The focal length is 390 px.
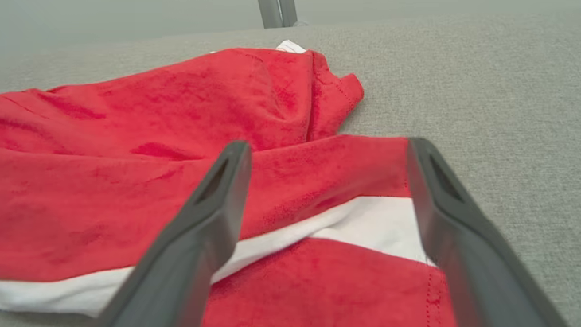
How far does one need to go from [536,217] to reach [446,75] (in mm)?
145

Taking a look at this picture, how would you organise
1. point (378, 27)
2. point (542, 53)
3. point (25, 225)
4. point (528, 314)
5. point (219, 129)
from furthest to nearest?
point (378, 27), point (542, 53), point (219, 129), point (25, 225), point (528, 314)

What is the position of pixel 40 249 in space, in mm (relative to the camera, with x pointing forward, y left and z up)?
(204, 123, -42)

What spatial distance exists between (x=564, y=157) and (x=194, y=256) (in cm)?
23.6

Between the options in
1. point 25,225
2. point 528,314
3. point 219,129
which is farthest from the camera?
point 219,129

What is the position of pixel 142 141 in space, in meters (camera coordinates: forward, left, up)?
(0.256, 0.094, 0.015)

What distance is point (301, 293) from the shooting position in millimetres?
178

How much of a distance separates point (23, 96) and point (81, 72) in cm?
16.0

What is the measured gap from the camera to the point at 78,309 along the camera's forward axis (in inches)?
7.55

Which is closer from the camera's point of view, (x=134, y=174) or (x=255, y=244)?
(x=255, y=244)

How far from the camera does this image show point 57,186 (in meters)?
0.21

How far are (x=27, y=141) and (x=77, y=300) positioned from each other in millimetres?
116

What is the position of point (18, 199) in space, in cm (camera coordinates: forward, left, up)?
(21.0, 13.9, -1.8)

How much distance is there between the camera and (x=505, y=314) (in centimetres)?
6.3

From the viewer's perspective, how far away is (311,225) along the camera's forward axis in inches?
7.53

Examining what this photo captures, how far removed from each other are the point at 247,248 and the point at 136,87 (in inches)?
6.15

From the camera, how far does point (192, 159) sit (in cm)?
22.7

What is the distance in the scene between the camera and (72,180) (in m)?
0.21

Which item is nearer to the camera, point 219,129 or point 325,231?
point 325,231

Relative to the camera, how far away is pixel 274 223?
18.8 centimetres

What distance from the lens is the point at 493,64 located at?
12.28 inches

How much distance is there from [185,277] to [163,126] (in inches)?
8.00
